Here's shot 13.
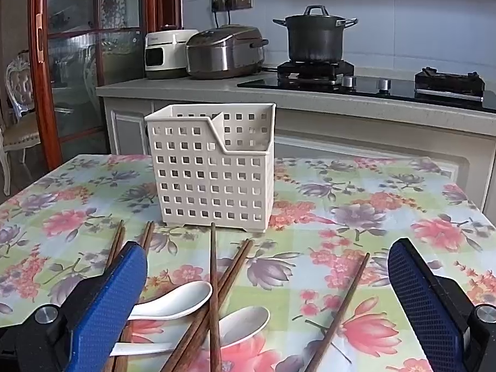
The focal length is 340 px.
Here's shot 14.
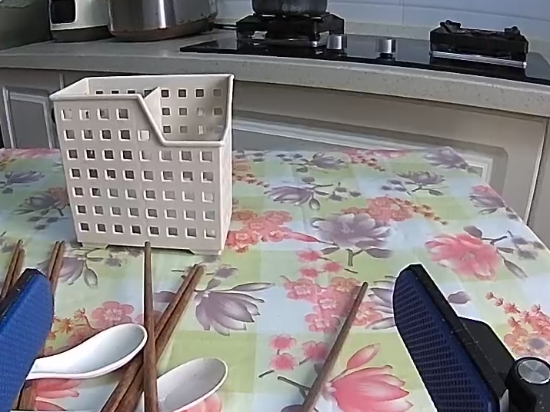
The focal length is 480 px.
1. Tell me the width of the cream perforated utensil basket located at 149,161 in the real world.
15.0 cm.
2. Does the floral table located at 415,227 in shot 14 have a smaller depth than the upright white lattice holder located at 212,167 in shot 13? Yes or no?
No.
